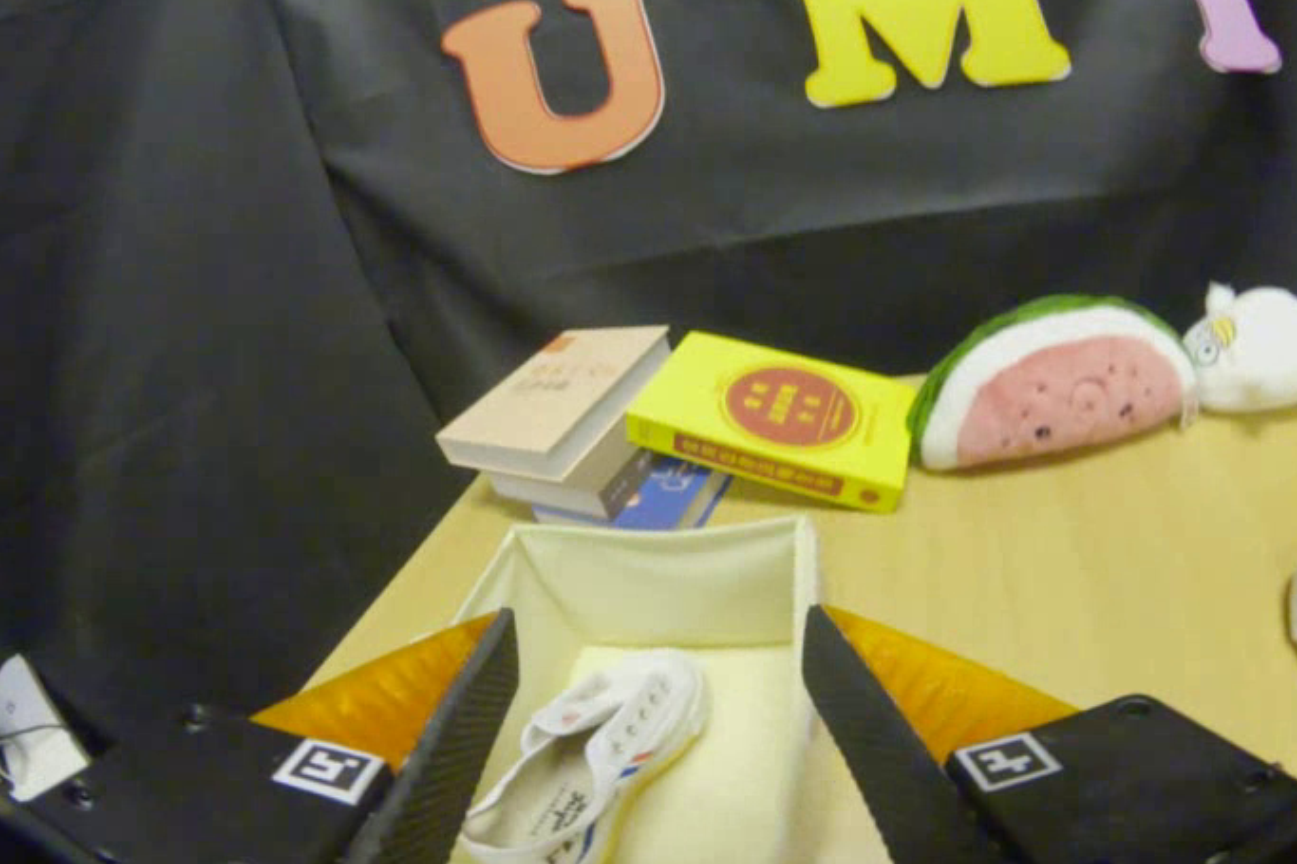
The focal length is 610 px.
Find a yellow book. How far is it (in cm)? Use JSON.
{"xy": [777, 416], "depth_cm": 56.7}
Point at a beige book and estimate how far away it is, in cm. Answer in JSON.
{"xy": [559, 397], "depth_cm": 64.4}
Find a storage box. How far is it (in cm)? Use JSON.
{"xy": [663, 568], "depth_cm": 34.5}
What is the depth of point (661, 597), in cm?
36.1
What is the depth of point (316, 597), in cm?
80.4
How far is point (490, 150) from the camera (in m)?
0.806
